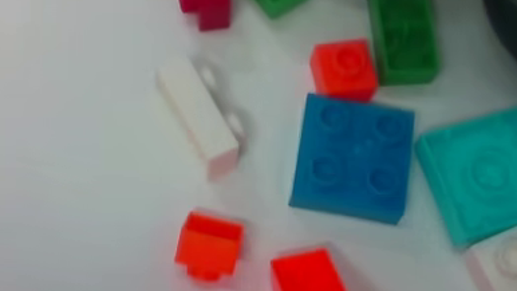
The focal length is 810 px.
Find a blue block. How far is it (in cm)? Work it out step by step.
Pixel: (355, 154)
Opposite edges: (299, 150), (409, 168)
Size in the image = √((409 − 299)² + (168 − 150)²) = 111 px
Real size ≈ 3.1 cm
Distance from the camera = focal length × real size / size in the image = 810 × 3.1 / 111 = 22.6 cm
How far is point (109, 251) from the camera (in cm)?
21.6
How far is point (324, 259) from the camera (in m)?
0.213
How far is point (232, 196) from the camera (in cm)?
22.5
